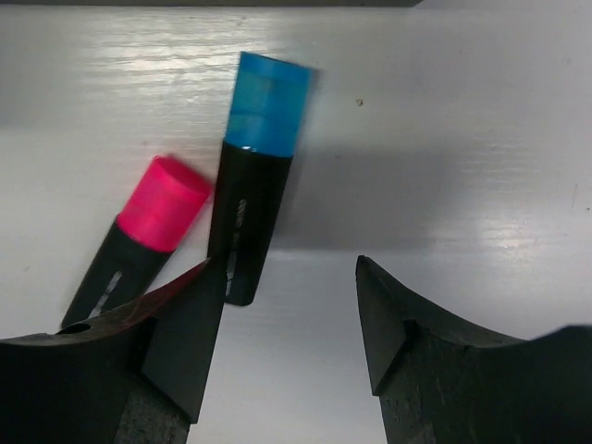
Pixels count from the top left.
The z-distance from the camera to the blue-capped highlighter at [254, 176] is 0.134m.
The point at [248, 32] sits 0.131m from the camera.
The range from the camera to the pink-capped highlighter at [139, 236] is 0.144m.
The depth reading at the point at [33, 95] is 0.140m.
